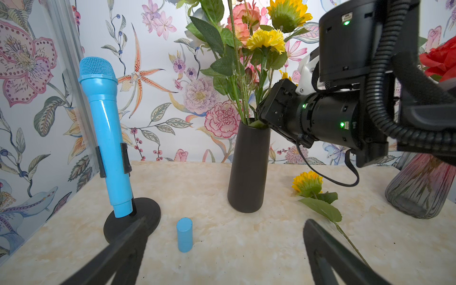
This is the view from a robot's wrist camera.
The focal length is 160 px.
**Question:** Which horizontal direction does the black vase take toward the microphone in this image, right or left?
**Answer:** left

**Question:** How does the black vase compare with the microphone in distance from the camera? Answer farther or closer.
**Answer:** farther

